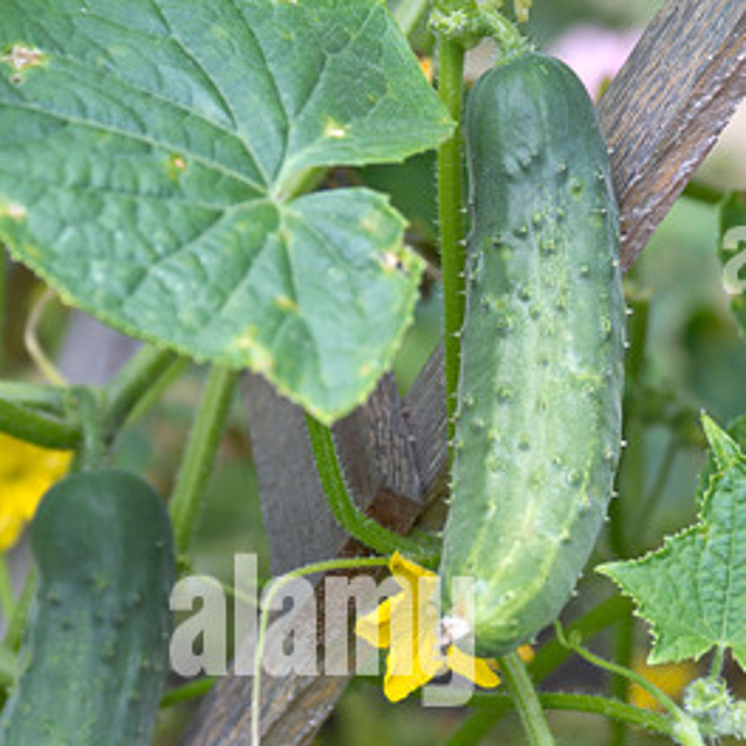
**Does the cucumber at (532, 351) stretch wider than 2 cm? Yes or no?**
Yes.

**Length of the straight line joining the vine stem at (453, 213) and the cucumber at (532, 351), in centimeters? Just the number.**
4.6

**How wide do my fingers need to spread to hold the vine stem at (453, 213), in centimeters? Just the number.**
0.5

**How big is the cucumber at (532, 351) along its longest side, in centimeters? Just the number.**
11.8

